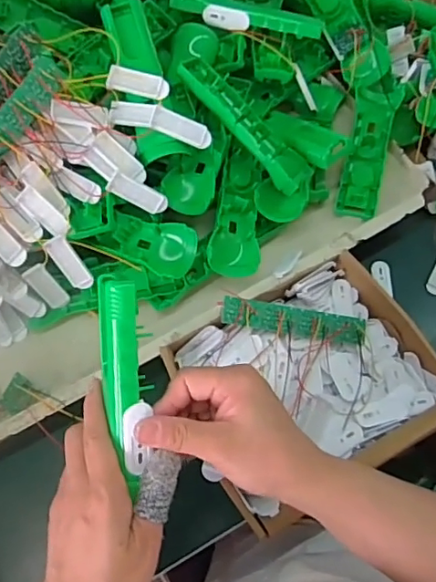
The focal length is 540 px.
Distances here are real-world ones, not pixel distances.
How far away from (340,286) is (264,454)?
0.837 feet

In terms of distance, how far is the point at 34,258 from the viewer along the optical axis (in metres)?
0.48

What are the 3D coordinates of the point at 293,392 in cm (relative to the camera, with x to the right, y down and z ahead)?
(6.4, 8.8, 46.5)

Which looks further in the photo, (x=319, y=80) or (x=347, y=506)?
(x=319, y=80)

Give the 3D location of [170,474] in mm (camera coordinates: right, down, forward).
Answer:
(-29, 113, 328)

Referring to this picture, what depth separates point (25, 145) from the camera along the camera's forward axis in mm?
484

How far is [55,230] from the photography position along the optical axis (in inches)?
19.02

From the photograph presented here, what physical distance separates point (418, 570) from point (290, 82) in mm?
478

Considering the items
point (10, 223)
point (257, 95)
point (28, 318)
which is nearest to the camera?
point (10, 223)

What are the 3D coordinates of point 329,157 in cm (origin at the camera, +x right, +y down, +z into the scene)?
(10.8, -12.9, 53.3)

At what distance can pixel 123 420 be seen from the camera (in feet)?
1.08

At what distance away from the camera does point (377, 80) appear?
1.990ft

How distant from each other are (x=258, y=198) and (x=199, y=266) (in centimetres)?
8.8

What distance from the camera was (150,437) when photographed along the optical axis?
32.4cm

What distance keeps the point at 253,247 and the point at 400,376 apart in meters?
0.18

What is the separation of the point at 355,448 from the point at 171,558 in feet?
0.69

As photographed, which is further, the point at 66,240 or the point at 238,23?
the point at 238,23

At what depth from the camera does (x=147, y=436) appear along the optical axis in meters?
0.32

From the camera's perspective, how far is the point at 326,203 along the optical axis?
1.899ft

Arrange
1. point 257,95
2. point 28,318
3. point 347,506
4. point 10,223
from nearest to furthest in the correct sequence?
point 347,506 → point 10,223 → point 28,318 → point 257,95

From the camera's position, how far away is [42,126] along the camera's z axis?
1.594 ft

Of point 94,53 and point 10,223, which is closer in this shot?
point 10,223

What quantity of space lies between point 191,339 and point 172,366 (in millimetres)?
31
